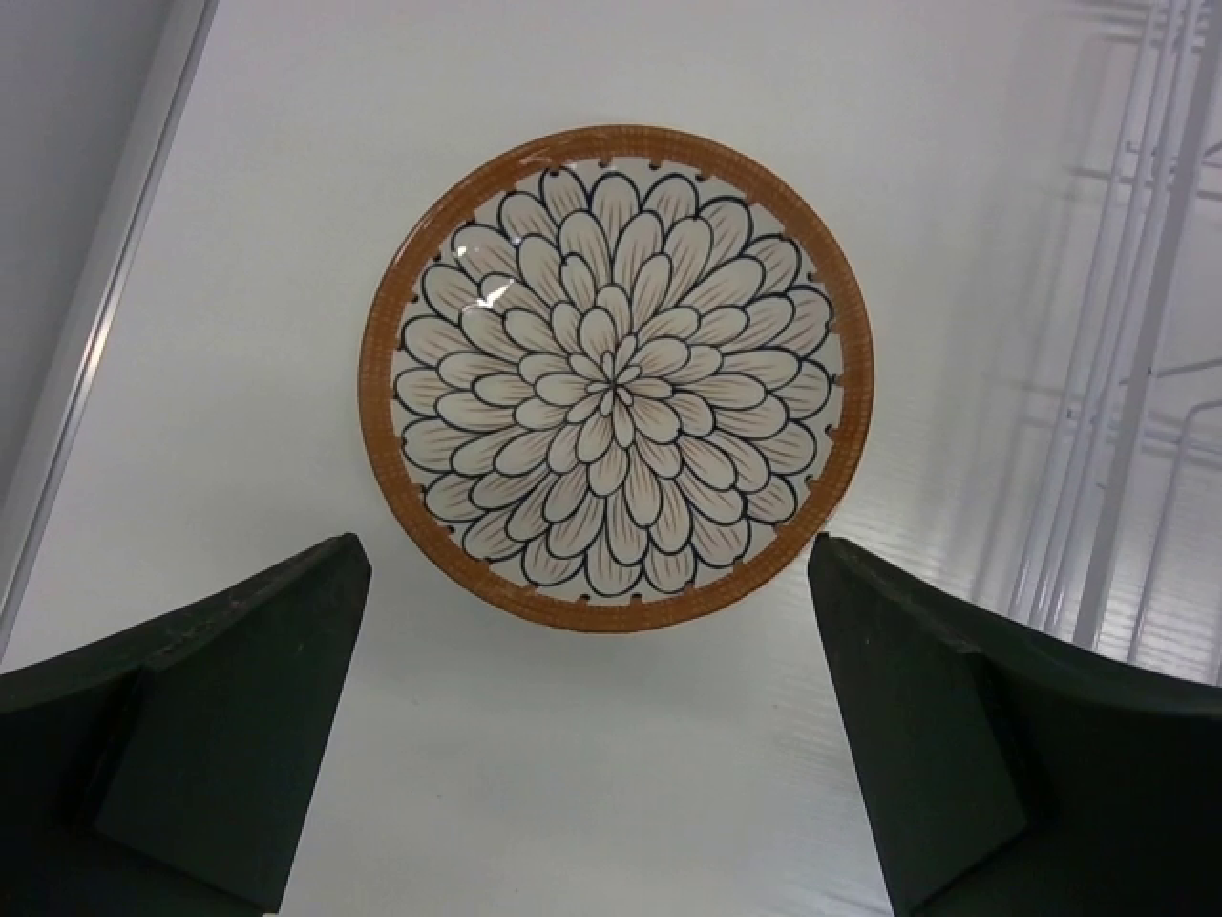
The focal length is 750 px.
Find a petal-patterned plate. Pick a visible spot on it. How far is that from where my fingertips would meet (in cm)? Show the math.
Where the fingertips would meet: at (583, 552), depth ≈ 14.9 cm
Petal-patterned plate: at (617, 358), depth ≈ 32.2 cm
Forward = object depth - fingertip depth = 32.2 - 14.9 = 17.3 cm
Right of the fingertips ≈ 0.7 cm
Down from the fingertips ≈ -6.2 cm
Total distance = √(forward² + right² + down²) = √(17.3² + 0.7² + (-6.2)²) = 18.4 cm
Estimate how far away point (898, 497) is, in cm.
30.7
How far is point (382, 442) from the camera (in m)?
0.306
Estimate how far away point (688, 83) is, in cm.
34.3
